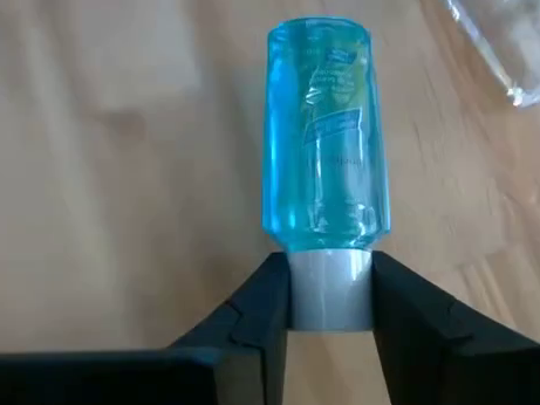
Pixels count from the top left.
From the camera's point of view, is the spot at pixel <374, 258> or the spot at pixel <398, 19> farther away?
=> the spot at pixel <398, 19>
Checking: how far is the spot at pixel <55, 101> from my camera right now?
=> 125 mm
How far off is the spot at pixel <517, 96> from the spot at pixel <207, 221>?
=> 123 mm
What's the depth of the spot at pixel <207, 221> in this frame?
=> 123 mm
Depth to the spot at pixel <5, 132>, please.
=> 122 mm
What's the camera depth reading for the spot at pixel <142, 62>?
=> 129 mm
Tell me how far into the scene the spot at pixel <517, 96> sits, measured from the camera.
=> 136 mm
